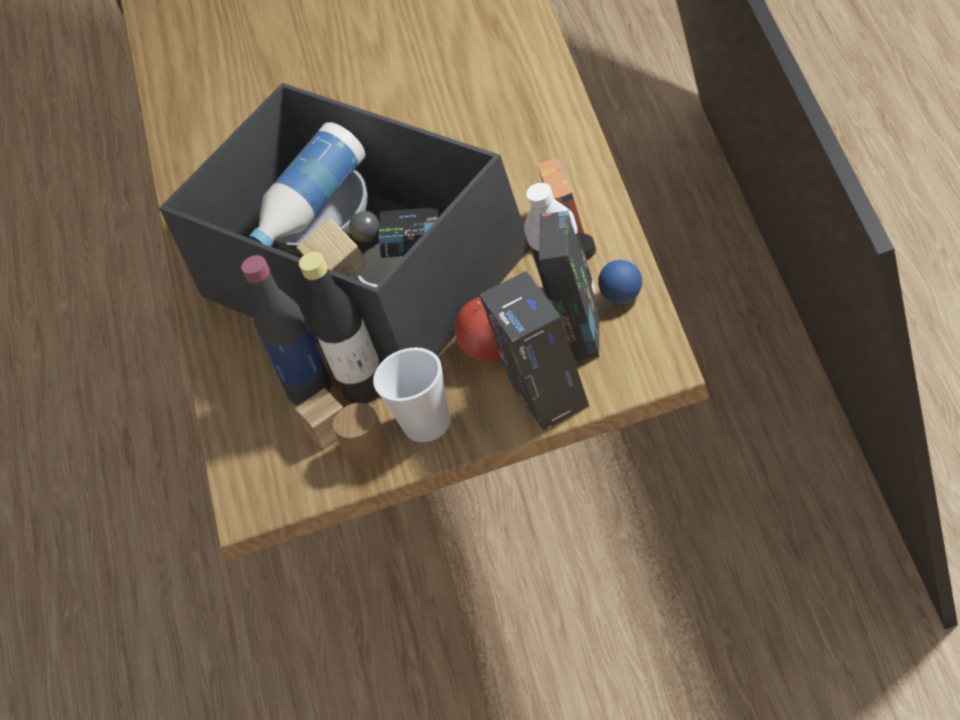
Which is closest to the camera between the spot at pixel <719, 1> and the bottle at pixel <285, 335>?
bottle at pixel <285, 335>
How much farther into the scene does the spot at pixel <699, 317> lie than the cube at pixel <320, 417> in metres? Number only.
0.90
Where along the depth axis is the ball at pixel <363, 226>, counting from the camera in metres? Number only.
2.98
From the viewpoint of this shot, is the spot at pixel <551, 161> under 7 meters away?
Yes.
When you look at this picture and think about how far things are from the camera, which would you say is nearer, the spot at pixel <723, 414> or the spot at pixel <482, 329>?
spot at pixel <482, 329>
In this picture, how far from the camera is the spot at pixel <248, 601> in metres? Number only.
3.62
